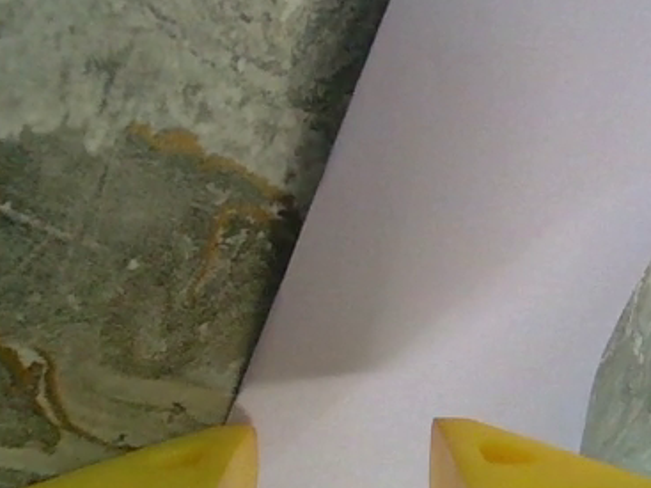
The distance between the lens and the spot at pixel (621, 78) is 109 mm.
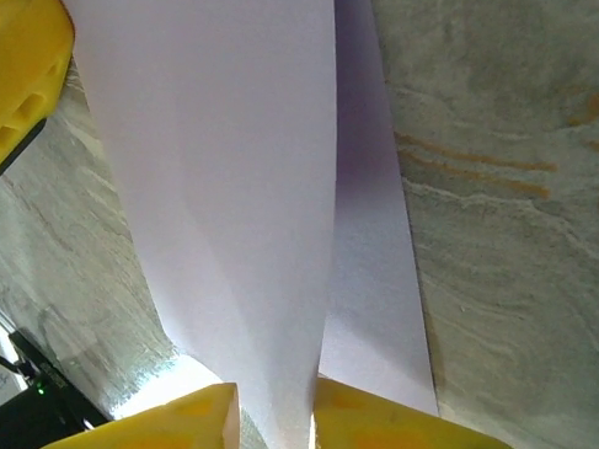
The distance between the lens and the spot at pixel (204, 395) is 82 mm.
